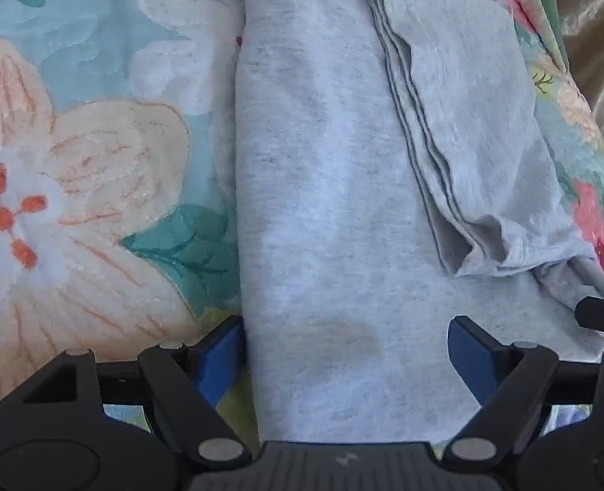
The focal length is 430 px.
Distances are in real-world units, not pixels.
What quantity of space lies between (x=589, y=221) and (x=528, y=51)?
0.661 feet

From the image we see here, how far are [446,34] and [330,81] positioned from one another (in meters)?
0.108

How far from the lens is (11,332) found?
0.106m

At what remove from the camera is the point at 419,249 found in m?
0.201

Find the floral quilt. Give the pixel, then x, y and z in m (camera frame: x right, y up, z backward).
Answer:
[21, 128], at (-0.102, 0.040, -0.127)

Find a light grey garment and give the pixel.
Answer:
(338,157)

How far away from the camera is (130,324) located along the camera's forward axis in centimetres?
13.0

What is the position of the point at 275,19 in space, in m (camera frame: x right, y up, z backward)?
(-0.014, 0.104, -0.181)

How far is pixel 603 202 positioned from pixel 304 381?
0.427 meters

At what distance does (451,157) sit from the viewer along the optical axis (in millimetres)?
218

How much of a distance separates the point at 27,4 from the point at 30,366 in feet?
0.481

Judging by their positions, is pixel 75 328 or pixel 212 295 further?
pixel 212 295

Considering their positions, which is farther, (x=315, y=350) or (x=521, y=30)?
(x=521, y=30)

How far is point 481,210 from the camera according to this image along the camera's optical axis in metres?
0.220

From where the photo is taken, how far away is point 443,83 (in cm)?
23.2

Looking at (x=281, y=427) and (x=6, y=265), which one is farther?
(x=281, y=427)

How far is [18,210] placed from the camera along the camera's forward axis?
0.119m

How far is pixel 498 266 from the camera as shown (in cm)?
20.7

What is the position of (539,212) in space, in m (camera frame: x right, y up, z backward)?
(0.143, 0.019, -0.233)
